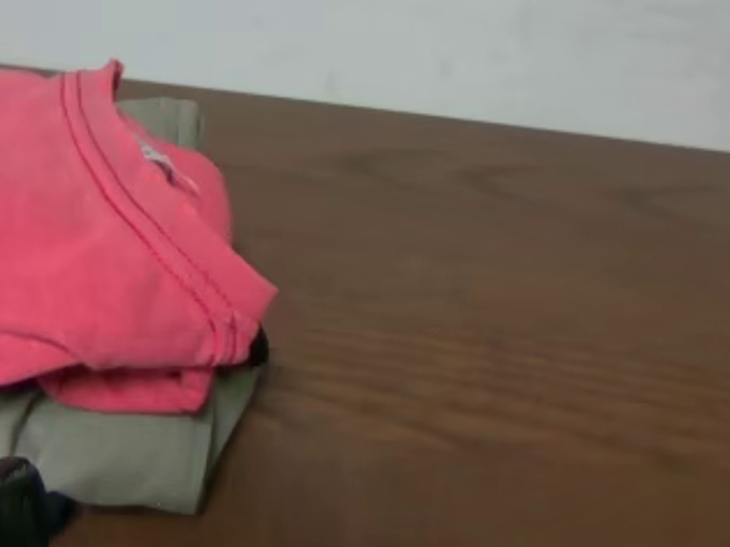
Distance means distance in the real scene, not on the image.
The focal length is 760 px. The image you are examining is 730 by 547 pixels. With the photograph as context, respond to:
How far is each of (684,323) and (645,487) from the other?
0.418 feet

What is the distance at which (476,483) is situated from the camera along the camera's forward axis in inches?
12.23

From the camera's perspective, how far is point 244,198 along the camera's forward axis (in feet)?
1.57

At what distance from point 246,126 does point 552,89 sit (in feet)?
0.79

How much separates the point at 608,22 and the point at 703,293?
233mm

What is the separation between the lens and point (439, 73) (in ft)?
1.93

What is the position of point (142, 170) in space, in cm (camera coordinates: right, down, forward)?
(-8.1, -3.8, 27.8)

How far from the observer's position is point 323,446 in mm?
321

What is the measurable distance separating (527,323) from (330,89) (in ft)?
0.96

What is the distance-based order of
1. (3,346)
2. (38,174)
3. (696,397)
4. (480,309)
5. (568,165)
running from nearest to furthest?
(3,346) → (38,174) → (696,397) → (480,309) → (568,165)

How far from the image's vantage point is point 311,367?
358 millimetres

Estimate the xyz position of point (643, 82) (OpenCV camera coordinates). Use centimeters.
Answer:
(22.0, -15.1, 57.5)

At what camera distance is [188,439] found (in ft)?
0.90

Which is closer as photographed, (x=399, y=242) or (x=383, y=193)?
(x=399, y=242)

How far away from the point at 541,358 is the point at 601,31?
30.4cm

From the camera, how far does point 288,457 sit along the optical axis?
31.4 centimetres

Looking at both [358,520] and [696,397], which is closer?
[358,520]

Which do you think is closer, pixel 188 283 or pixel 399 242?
pixel 188 283

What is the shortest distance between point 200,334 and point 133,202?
5.2 centimetres

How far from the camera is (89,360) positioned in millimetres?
234

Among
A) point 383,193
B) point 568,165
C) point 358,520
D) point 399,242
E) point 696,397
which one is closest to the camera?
point 358,520

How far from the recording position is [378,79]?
1.952ft

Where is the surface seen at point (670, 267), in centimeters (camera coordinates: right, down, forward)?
(18.8, -0.4, 45.4)
